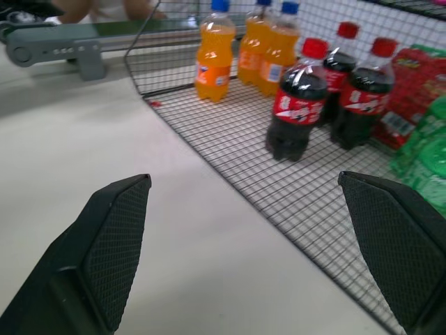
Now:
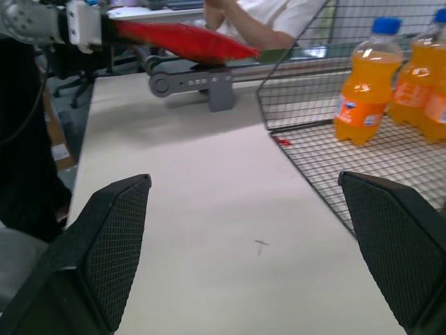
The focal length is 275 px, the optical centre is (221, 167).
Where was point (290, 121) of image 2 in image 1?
[159, 85]
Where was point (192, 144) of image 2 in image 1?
[68, 113]
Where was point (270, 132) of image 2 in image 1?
[142, 96]
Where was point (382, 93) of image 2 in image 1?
[226, 59]
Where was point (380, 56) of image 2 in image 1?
[220, 28]
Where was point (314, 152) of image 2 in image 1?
[181, 110]
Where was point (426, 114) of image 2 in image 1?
[260, 75]
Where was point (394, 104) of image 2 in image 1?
[240, 68]
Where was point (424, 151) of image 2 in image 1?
[261, 103]
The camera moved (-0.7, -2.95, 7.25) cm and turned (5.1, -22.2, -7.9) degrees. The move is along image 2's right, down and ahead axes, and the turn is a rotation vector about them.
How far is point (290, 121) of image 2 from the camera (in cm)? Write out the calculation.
Match in image 1: (159, 85)
Lens distortion: small
Corrected for the turn = (159, 85) rotated by (-5.1, 22.2, 7.9) degrees = (277, 111)
Parallax in x = 277 − 290 = -13 px
Pixels from centre = 277 − 221 = 56 px
Depth = (focal length × move right − pixels from centre × move ahead) / parallax = (275 × (-0.7) − 56 × 7.25) / (-13) = (-192.5 − 406) / (-13) = -598.5 / (-13) = 46.0 cm
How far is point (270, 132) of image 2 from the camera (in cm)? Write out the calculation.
Match in image 1: (142, 96)
Lens distortion: small
Corrected for the turn = (142, 96) rotated by (-5.1, 22.2, 7.9) degrees = (259, 121)
Parallax in x = 259 − 270 = -11 px
Pixels from centre = 259 − 221 = 38 px
Depth = (focal length × move right − pixels from centre × move ahead) / parallax = (275 × (-0.7) − 38 × 7.25) / (-11) = (-192.5 − 275.5) / (-11) = -468 / (-11) = 42.5 cm
